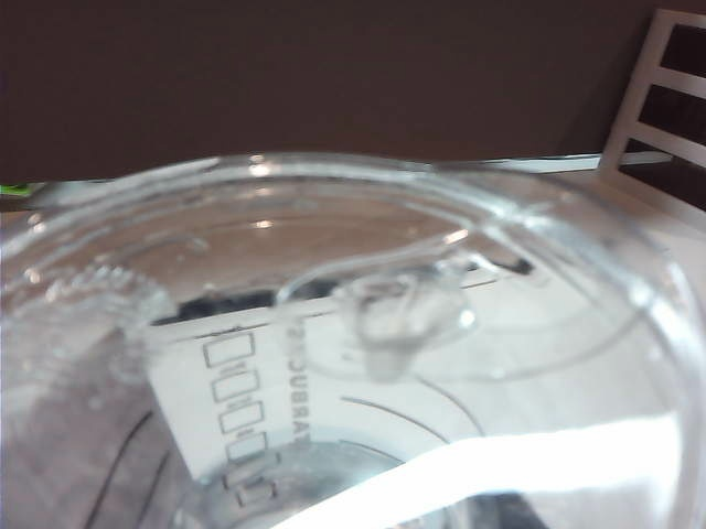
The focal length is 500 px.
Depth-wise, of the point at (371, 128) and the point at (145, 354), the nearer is the point at (145, 354).
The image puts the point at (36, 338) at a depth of 217 mm.
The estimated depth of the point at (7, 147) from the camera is 279 mm.
